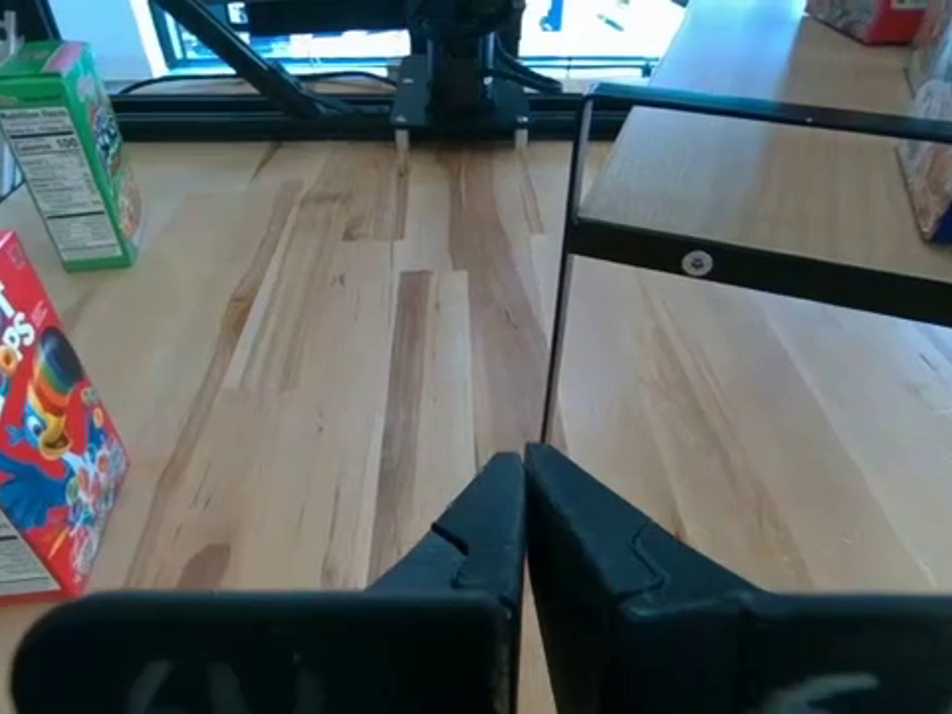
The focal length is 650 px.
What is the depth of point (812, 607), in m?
0.036
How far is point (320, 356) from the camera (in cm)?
35.7
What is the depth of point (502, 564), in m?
0.065
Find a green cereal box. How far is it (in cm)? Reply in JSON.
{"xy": [44, 88], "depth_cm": 34.8}
